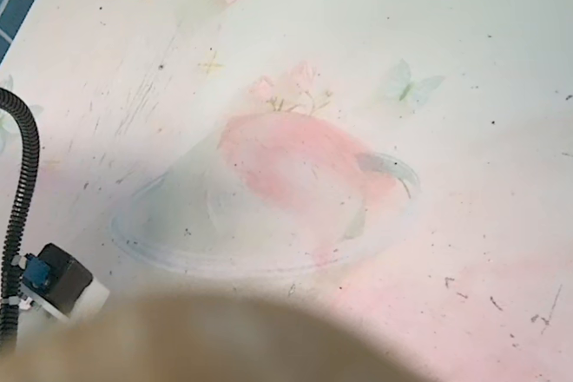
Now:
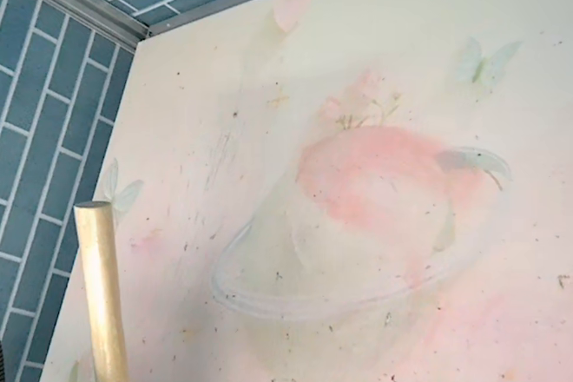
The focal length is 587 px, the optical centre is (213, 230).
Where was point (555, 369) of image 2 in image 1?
[430, 352]
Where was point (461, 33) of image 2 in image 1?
[395, 54]
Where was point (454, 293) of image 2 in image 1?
[355, 277]
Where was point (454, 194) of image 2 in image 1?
[368, 192]
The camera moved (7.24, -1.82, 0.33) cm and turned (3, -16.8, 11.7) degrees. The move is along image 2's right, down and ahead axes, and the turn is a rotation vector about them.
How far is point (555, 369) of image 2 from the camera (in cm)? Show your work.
Same point in image 1: (430, 352)
Lens distortion: small, but non-square pixels can throw off triangulation
Estimated depth ≈ 31.0 cm
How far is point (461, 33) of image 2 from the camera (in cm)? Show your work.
Same point in image 1: (395, 54)
Lens distortion: small, but non-square pixels can throw off triangulation
Estimated depth ≈ 41.3 cm
